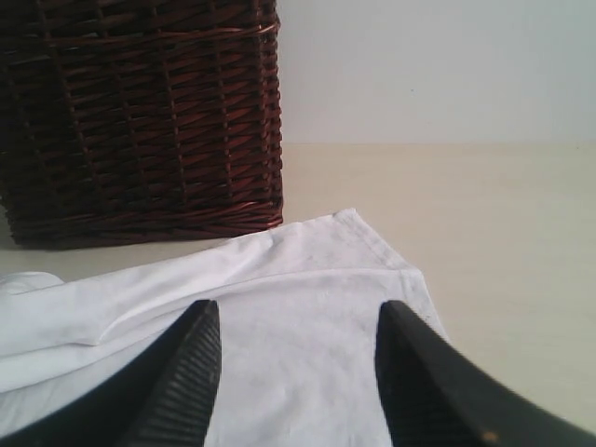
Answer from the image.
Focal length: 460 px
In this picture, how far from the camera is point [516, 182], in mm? Roughly 557 mm
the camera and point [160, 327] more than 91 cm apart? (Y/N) N
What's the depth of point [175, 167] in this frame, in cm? Roughly 43.3 cm
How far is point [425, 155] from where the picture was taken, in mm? Roughly 630 mm
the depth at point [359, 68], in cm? Roughly 61.0 cm
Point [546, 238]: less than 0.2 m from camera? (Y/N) N
